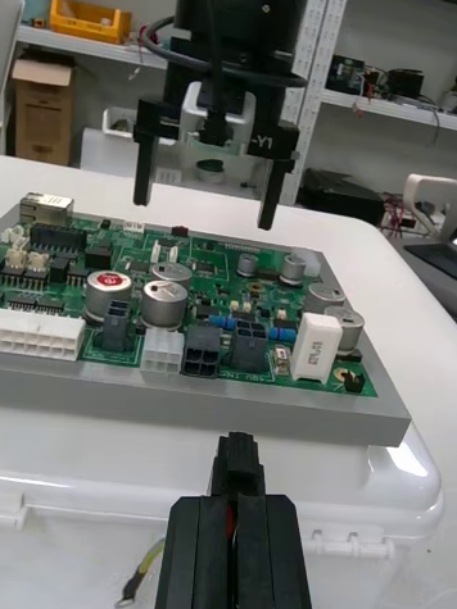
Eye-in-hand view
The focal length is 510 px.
Question: distance from camera to the small black plug @ [238, 462]? [cm] Leave out the unit.
Answer: 12.3

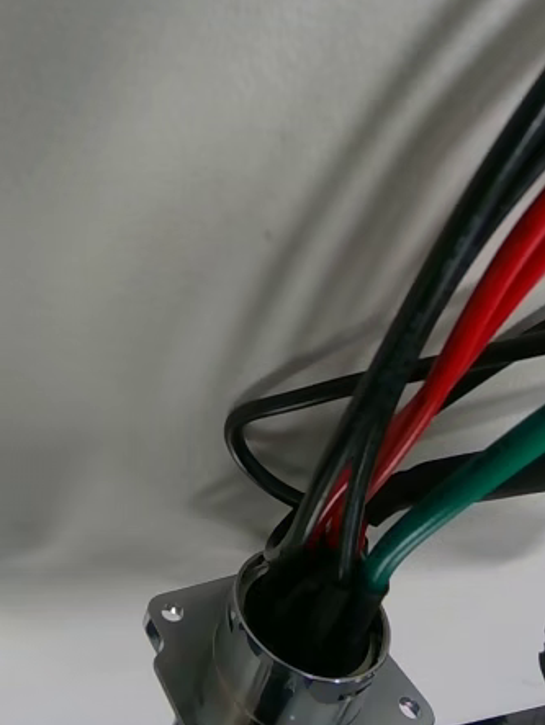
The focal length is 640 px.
Question: distance from camera to pixel [7, 704]? [cm] Leave out the unit.
Answer: 15.2

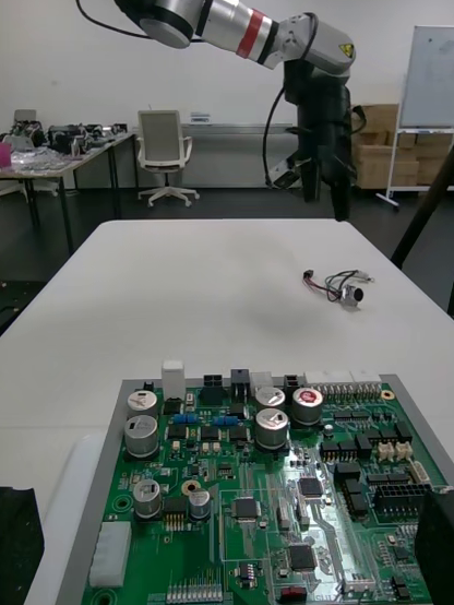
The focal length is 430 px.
Question: distance from camera to pixel [415, 49]? [cm] Leave out the unit.
Answer: 396.9

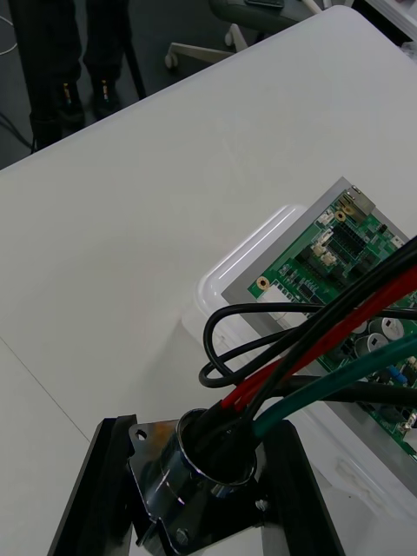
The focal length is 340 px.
Question: distance from camera to the round metal socket @ [209, 460]? [cm] Leave out the unit.
Answer: 8.5

